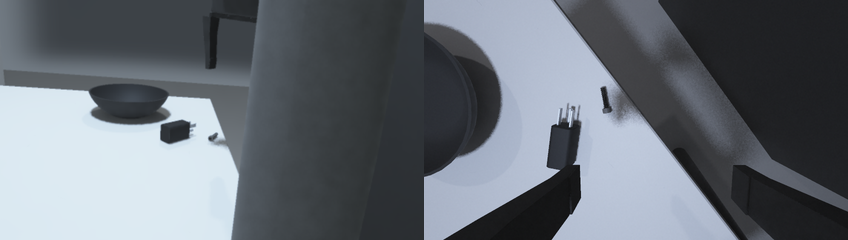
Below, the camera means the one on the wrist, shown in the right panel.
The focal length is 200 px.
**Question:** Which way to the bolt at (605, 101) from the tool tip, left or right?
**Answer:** The answer is left.

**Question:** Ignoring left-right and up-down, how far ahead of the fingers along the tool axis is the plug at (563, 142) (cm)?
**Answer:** 9.6 cm ahead.

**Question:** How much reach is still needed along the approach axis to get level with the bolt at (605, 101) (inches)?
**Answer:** The bolt at (605, 101): 4.5 in.

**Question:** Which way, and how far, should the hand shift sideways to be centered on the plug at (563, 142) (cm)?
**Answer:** 8.5 cm left, more or less.

